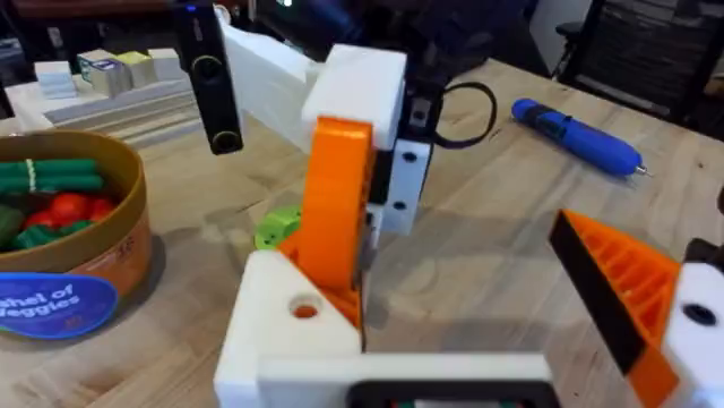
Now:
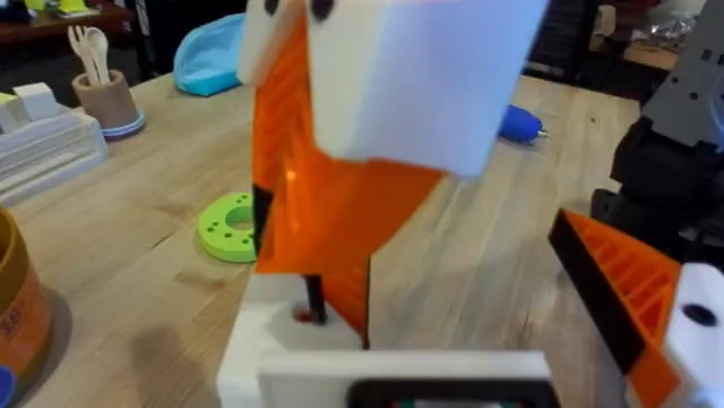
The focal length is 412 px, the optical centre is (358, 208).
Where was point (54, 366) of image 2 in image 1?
[147, 296]
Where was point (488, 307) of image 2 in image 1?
[556, 333]
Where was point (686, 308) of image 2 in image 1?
on the gripper
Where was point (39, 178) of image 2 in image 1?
[154, 132]
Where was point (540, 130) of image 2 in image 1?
[638, 166]
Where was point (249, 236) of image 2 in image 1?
hidden
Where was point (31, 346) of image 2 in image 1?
[134, 272]
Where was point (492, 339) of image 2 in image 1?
[556, 366]
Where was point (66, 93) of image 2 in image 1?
hidden
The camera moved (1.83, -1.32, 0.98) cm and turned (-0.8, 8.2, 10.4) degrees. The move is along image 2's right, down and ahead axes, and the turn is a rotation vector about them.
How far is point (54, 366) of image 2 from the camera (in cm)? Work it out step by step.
Match in image 1: (147, 296)
Lens distortion: small
Without the rotation = (147, 296) rotated by (0.8, -8.2, -10.4) degrees = (89, 343)
Shift in x = 89 - 54 = 35 px
Pixels from centre = 89 - 358 = -269 px
Depth = (focal length · move right - pixels from centre · move ahead) / shift = (412 · 1.83 - (-269) · 0.98) / 35 = (753.96 - (-263.62)) / 35 = 1017.58 / 35 = 29.1 cm
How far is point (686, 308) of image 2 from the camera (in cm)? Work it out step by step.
Match in image 1: it moves with the camera, so can't triangulate
Estimated depth ≈ 8.9 cm
